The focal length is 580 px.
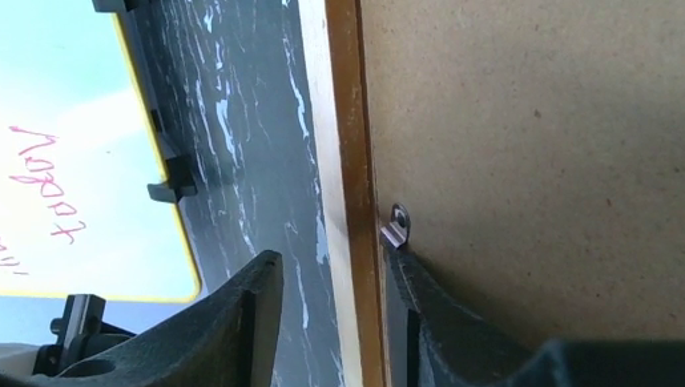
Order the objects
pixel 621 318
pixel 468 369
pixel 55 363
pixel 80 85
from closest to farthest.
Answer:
1. pixel 468 369
2. pixel 621 318
3. pixel 55 363
4. pixel 80 85

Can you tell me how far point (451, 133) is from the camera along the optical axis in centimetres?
11.5

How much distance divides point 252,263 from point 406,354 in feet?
0.142

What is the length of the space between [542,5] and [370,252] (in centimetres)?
9.1

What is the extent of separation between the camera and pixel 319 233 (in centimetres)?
24.1

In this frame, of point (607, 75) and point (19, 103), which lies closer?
point (607, 75)

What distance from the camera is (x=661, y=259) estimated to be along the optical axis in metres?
0.080

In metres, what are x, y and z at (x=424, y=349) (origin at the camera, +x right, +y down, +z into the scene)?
(0.012, 0.023, 0.084)

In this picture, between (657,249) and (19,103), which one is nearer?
(657,249)

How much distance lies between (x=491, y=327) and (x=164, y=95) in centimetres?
44.7

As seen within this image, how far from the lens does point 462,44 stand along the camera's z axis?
0.341ft

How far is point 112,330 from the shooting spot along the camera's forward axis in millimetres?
209

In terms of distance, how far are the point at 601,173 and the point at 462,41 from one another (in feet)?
0.115

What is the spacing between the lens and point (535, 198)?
10.0 cm

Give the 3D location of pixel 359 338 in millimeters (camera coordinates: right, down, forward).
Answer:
(5, 43, 173)

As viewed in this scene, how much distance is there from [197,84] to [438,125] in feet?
0.914

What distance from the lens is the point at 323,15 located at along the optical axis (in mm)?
129

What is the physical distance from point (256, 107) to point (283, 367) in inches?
8.25

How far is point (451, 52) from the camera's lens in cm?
10.7

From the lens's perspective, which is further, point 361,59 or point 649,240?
point 361,59

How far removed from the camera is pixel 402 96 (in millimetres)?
128

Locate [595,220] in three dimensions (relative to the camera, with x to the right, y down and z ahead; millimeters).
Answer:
(40, 4, 90)

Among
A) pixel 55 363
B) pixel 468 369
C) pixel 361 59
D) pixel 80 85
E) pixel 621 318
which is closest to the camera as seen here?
pixel 468 369
